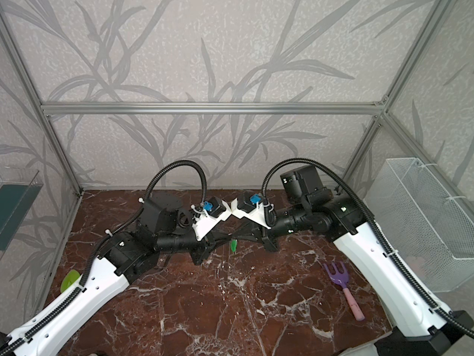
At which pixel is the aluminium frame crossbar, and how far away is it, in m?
(49, 108), 0.950 m
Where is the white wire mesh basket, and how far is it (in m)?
(443, 249), 0.623 m
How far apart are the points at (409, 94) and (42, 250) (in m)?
1.361
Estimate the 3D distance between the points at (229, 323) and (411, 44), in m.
1.011
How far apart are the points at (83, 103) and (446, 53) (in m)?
1.097
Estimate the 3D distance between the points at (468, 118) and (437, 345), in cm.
63.3
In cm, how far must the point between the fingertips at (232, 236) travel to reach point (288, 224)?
14.2
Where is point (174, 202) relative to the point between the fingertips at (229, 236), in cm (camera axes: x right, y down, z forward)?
-11.8, -7.6, -13.4
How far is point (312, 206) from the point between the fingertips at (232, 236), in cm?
20.3
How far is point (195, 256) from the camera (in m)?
0.589
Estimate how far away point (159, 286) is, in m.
0.947
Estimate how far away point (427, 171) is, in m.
0.767
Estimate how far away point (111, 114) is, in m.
1.004
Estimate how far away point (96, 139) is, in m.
1.081
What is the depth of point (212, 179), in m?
1.247
